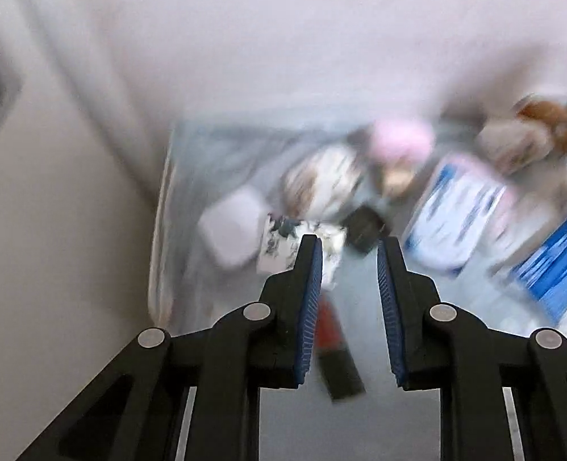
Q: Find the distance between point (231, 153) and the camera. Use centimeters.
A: 33.4 cm from the camera.
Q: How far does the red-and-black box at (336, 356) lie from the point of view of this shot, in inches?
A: Depth: 9.9 in.
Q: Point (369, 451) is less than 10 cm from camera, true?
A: No
